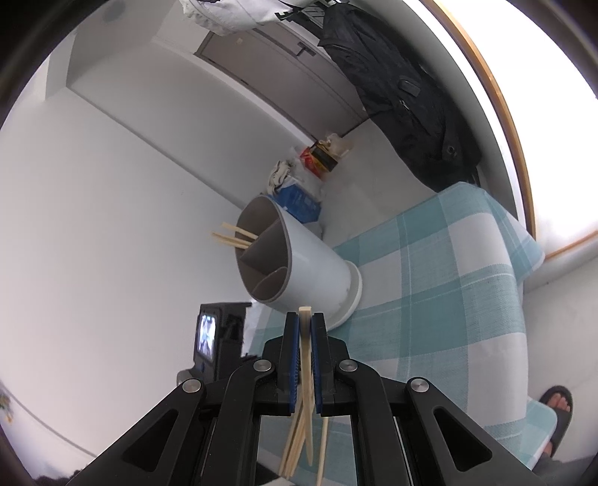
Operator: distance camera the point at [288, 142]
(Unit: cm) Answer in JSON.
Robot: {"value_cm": 219.8}
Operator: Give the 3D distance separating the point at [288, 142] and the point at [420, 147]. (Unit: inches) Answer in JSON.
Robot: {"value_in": 84.5}
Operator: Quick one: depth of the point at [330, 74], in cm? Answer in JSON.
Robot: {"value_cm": 172.0}
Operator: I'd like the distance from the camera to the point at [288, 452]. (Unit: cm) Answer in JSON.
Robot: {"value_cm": 21.2}
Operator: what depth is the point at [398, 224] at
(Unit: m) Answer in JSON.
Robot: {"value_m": 0.318}
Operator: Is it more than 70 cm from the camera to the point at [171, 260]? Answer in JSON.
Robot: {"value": true}
